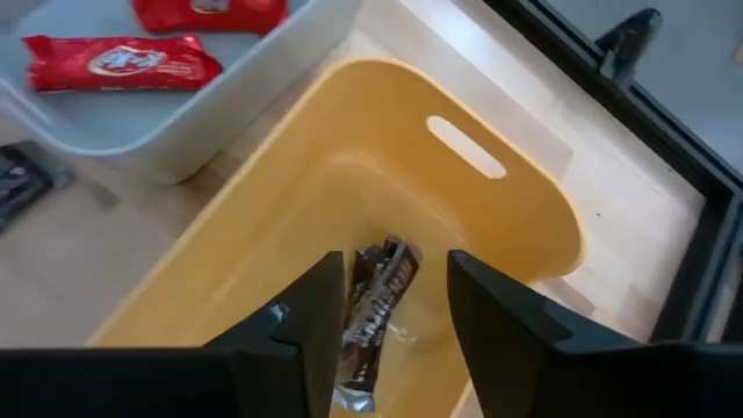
forward end effector travel left to the red candy at (88, 64):
4.3 inches
the red candy at (88, 64) lateral displacement from the gripper axis:
left 6.1 inches
up-down alignment to the red candy at (88, 64), tool frame:
up 2.2 inches
